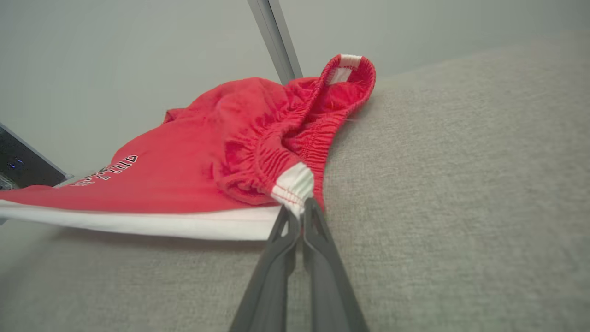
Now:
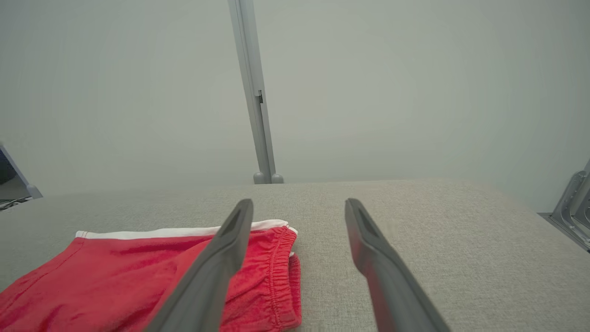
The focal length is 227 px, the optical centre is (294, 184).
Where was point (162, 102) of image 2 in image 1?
[145, 36]
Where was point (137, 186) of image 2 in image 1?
hidden
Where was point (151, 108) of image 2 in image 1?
[136, 50]
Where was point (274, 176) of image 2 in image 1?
hidden
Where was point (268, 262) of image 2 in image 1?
moved
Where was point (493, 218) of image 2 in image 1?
out of view
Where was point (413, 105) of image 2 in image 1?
out of view
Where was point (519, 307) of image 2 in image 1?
out of view
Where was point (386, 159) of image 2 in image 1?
[476, 30]
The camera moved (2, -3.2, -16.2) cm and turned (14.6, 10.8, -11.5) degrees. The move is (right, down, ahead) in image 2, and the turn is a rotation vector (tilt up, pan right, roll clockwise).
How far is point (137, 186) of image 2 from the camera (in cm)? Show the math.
In image 1: hidden, so can't triangulate
Estimated depth ≈ 86.3 cm
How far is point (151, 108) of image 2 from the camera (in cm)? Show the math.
In image 1: (136, 50)
Lens distortion: small
Without the rotation = (136, 50) rotated by (-14.6, -10.8, 11.5) degrees = (117, 74)
Shift in x = 117 - 151 = -34 px
Pixels from centre = 117 - 294 = -177 px
Depth = (focal length × move right - pixels from centre × move ahead) / shift = (227 × 2 - (-177) × (-16.2)) / (-34) = (454 - 2867.4) / (-34) = -2413.4 / (-34) = 71.0 cm
